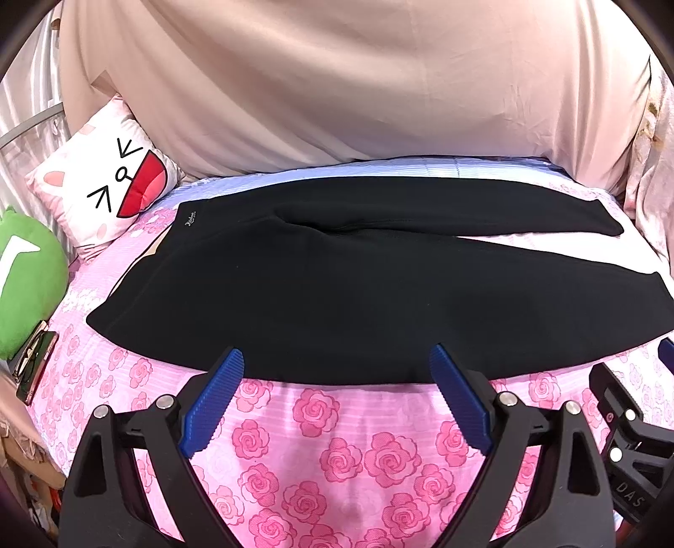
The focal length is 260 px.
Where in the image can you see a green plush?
(25, 274)

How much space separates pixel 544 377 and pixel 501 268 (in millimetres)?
129

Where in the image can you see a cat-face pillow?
(105, 186)

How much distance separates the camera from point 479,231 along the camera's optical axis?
0.983 ft

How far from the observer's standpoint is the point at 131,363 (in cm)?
21.0

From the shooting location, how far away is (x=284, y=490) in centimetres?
12.7

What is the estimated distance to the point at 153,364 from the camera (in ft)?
0.688

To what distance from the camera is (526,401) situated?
144 mm

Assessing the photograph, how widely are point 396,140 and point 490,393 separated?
0.480 meters

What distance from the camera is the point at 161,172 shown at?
521mm

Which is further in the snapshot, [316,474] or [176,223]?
[176,223]

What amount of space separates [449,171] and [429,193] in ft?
0.492

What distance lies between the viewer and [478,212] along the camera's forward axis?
322 mm

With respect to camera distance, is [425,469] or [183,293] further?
[183,293]

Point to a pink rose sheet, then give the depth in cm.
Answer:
[337, 455], 14.5 cm

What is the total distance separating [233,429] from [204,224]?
0.344 meters

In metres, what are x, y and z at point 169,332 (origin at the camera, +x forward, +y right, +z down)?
(0.231, -0.177, 0.062)

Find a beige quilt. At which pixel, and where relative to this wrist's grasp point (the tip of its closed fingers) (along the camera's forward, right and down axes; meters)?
[358,84], offset (0.206, 0.038, -0.341)

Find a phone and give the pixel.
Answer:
(36,363)

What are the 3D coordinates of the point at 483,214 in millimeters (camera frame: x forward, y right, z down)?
(317, 210, -84)

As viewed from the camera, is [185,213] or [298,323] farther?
[185,213]

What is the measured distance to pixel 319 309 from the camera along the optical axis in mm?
237
